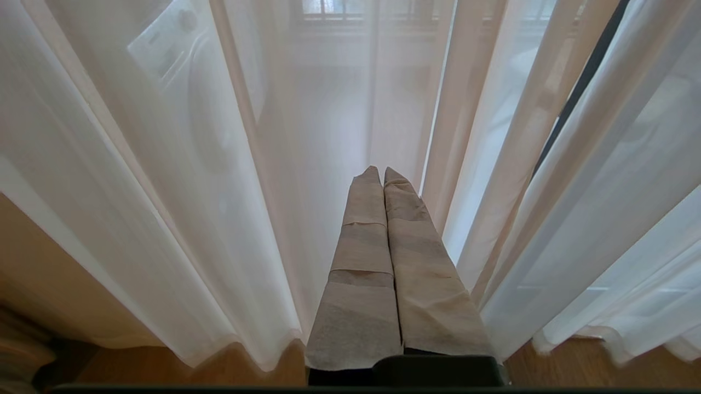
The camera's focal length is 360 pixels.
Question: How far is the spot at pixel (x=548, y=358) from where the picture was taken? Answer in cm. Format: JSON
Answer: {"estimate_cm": 112}

